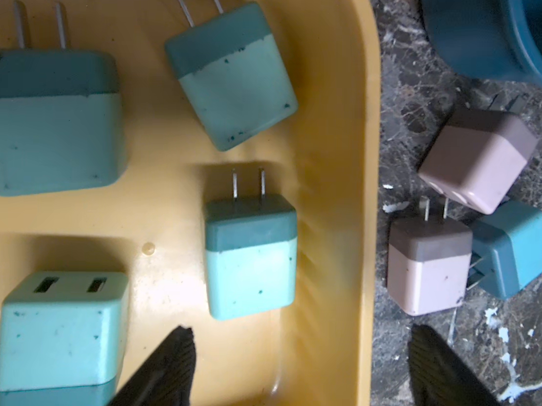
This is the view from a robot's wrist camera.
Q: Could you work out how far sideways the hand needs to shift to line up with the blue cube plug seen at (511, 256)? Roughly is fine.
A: To line the gripper up with the blue cube plug seen at (511, 256), it needs to move 5 in right.
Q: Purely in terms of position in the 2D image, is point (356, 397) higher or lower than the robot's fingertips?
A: In the 2D image, point (356, 397) appears lower than the robot's fingertips.
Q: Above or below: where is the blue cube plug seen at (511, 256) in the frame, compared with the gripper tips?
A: The blue cube plug seen at (511, 256) appears above the gripper tips in the frame.
